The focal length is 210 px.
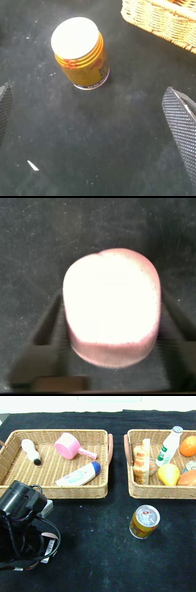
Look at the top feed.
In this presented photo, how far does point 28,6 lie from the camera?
0.413 meters

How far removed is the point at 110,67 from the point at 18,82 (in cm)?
16.2

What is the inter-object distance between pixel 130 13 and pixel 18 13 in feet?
0.754

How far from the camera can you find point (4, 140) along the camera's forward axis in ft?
1.049

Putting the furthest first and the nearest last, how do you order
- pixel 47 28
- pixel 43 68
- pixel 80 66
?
1. pixel 47 28
2. pixel 43 68
3. pixel 80 66

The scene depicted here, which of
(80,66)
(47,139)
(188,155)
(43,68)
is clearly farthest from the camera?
(43,68)

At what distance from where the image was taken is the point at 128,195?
26.5cm

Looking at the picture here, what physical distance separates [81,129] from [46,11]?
0.245 metres

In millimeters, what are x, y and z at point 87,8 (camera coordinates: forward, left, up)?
(381, 19, 162)

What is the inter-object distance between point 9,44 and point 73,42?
200mm

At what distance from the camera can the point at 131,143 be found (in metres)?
0.287

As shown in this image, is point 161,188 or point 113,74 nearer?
point 161,188

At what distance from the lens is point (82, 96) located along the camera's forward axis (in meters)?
0.323

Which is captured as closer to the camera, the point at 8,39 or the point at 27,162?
the point at 27,162

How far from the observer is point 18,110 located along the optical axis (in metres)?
0.334

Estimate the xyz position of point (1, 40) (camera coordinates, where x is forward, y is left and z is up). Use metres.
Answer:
(0.395, 0.191, 0.114)

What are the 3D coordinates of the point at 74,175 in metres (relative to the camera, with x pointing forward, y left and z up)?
(0.284, 0.033, -0.108)

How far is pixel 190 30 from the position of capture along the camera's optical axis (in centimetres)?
28.6

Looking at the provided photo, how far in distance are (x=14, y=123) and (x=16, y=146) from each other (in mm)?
38

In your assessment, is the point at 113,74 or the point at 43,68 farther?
the point at 43,68

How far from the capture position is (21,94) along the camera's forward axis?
13.51 inches

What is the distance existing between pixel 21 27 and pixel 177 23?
0.911ft

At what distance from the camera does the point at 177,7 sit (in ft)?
0.884
